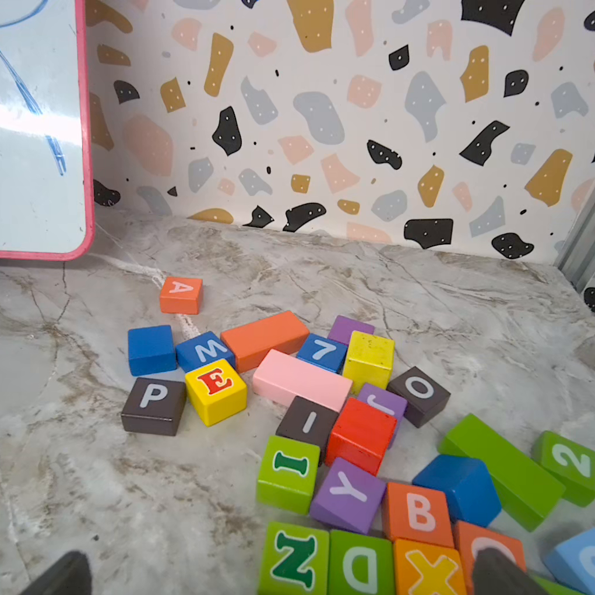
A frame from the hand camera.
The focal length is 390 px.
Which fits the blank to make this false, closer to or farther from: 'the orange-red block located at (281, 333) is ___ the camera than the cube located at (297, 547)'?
closer to
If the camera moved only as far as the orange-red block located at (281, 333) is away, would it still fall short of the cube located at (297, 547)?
no
